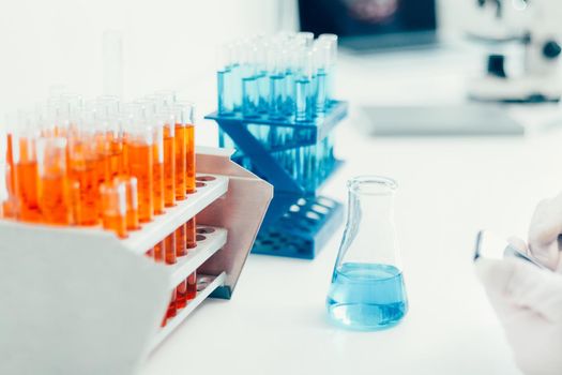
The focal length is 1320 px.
Operator: What's the overall length of the erlenmeyer flask at x=368, y=260? No need to be exact.
Robot: about 13 cm
Operator: Does the blue test tube rack at x=289, y=176 measure less than 6 cm from side to side?
Robot: no
Operator: What width must the gripper clear to close on the test tube with orange liquid at x=141, y=167? No need to be exact.
Robot: about 2 cm
